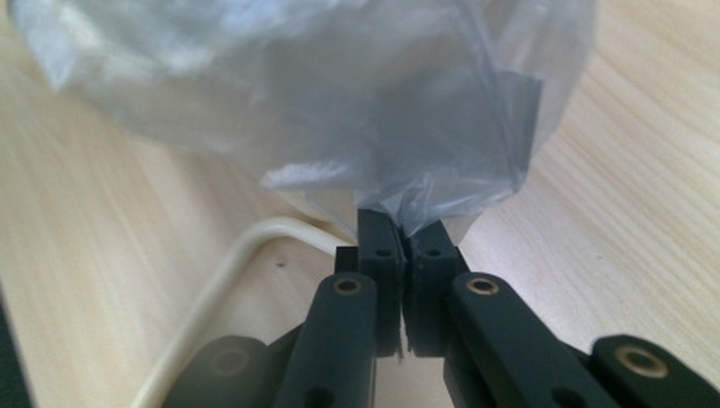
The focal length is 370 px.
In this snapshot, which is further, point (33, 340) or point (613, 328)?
point (33, 340)

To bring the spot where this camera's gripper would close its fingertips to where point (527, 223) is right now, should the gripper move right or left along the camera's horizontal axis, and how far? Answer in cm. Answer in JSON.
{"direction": "right", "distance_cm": 7.8}

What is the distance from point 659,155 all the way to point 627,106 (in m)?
0.032

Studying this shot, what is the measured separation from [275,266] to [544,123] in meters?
0.168

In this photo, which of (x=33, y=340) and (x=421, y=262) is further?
(x=33, y=340)

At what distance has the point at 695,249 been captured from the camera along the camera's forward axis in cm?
17.6

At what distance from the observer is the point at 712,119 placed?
0.636 ft

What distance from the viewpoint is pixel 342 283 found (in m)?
0.074

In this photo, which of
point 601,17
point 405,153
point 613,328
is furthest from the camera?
point 601,17

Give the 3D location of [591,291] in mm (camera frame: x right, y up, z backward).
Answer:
(112, -42, -176)

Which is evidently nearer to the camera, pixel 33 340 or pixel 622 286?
pixel 622 286

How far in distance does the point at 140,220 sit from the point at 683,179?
302 millimetres

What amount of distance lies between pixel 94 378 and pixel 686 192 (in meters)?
0.323

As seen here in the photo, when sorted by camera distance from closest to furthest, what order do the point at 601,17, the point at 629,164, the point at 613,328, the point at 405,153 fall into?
the point at 405,153, the point at 613,328, the point at 629,164, the point at 601,17

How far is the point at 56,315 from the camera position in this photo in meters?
0.212

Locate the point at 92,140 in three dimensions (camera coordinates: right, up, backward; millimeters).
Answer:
(-181, 44, -248)

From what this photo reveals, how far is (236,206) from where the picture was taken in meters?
0.217

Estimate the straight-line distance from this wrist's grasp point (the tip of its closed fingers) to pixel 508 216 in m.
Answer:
0.106

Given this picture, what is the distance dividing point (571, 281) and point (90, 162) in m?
0.296

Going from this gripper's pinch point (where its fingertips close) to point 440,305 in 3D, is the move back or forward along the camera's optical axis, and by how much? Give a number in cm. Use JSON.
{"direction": "back", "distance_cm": 3.0}

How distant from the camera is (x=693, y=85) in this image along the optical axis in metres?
0.201

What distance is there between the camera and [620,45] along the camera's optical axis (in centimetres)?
21.5

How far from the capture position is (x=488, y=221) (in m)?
0.193

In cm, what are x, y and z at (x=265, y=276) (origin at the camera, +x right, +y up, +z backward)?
(-5.1, -3.9, -20.1)

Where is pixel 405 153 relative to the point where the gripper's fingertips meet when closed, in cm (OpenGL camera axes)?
(0.7, 2.6, -1.7)

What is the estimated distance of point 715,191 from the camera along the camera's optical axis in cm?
18.3

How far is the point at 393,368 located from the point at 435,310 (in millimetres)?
109
